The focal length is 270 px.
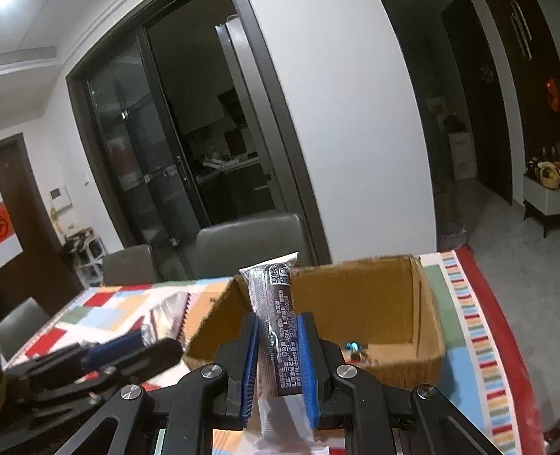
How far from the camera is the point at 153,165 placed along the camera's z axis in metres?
1.669

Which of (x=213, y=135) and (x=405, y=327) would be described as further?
(x=213, y=135)

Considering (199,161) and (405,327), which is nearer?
(405,327)

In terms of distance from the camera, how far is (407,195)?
1.218 m

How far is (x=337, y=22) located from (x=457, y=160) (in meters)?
2.586

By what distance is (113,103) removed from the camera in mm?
1534

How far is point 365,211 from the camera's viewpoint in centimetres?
131.4

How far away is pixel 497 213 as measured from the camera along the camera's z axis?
1.834m

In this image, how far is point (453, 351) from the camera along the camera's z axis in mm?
283

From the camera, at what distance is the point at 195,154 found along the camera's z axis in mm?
3895

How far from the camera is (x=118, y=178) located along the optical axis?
1.801m

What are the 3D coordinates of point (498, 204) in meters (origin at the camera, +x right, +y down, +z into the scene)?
(2.120, -0.270, 1.966)

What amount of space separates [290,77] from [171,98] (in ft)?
10.239

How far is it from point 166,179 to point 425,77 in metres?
3.323

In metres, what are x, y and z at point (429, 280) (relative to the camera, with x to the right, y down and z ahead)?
(0.280, 0.094, 0.439)

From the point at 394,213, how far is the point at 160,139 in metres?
1.474

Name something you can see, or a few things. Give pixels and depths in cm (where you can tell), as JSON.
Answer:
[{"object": "long dark snack bar", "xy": [276, 331], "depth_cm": 11.5}, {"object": "blue-green glint", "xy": [354, 348]}]

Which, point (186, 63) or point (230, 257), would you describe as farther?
point (186, 63)
